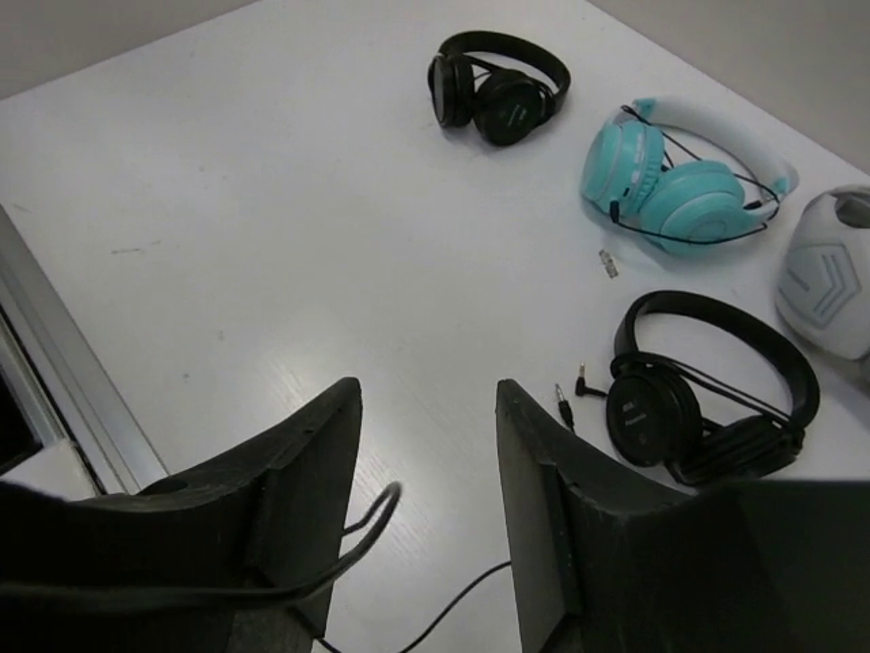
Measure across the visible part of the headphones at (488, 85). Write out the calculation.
True span ≈ 13.8 cm
Edge pixels: (430, 65), (559, 109)
Span in the image = √((559 − 430)² + (109 − 65)²) = 136 px
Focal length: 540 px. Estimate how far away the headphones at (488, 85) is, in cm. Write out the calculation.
Depth = focal length × true span / span in the image = 540 × 13.8 / 136 = 54.8 cm
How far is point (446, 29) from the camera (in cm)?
64.6
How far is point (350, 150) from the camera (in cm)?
53.4
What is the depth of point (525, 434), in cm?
10.1
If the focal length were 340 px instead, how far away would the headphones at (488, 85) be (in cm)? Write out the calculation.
Depth = focal length × true span / span in the image = 340 × 13.8 / 136 = 34.5 cm
